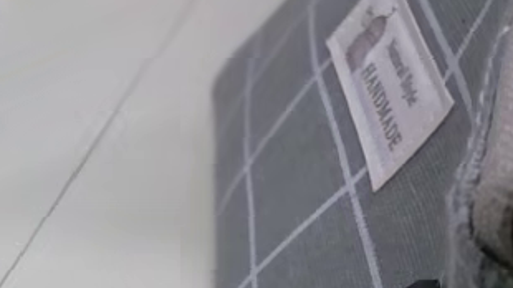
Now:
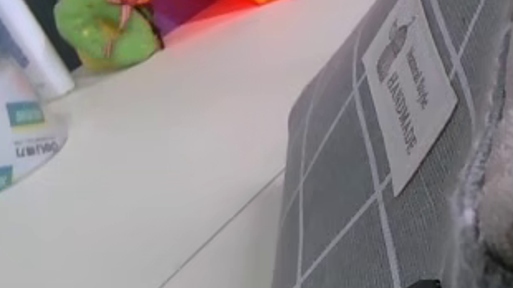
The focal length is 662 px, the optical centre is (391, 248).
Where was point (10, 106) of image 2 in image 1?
out of view
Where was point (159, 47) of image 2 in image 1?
out of view
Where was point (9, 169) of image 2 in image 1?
out of view
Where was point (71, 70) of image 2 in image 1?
out of view
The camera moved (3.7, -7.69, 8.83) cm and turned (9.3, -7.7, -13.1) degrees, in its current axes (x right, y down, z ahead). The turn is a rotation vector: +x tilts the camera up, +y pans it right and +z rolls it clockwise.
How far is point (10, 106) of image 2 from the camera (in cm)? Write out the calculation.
Same point in image 1: out of view, so can't triangulate
Estimated depth ≈ 41.3 cm
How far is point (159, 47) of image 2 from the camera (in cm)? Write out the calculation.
Same point in image 1: out of view, so can't triangulate
Estimated depth ≈ 56.2 cm
